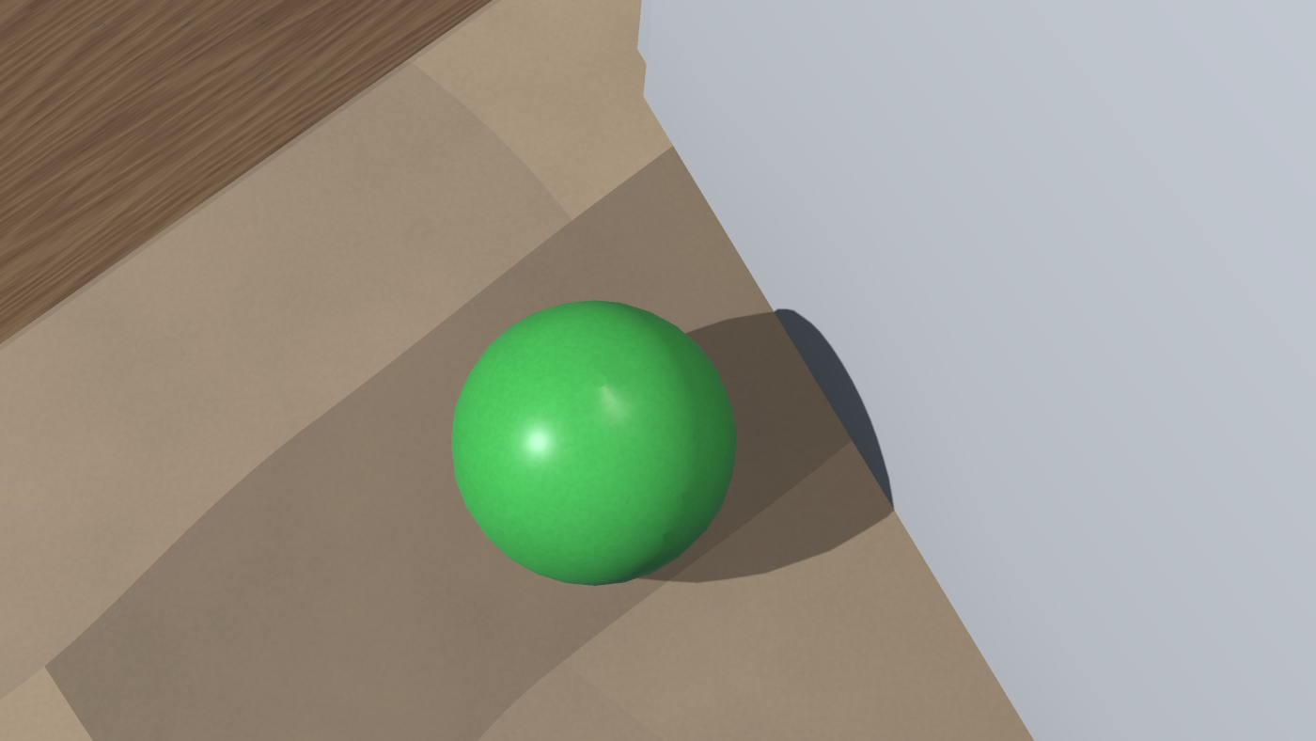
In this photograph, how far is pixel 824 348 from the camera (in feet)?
1.427

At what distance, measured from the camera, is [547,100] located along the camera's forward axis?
1.530ft

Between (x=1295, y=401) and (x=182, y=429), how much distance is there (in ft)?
0.655

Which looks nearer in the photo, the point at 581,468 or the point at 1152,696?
the point at 1152,696

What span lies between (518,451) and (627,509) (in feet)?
0.058

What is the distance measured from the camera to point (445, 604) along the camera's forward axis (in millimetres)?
425

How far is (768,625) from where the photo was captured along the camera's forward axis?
427 mm

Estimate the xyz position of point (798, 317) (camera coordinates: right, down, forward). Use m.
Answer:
(0.022, -0.008, 0.441)

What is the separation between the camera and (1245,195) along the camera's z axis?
289 mm

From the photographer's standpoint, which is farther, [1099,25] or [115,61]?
[115,61]

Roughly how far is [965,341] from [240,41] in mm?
876

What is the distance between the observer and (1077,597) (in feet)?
1.246

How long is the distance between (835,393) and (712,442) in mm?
42

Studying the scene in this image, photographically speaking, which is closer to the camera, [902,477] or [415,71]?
[902,477]

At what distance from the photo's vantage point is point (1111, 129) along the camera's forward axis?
1.019ft

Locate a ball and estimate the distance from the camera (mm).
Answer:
(593, 442), 394 mm

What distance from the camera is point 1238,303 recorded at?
0.300 m

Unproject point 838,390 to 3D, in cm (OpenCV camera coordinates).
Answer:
(2.9, 0.3, 43.7)
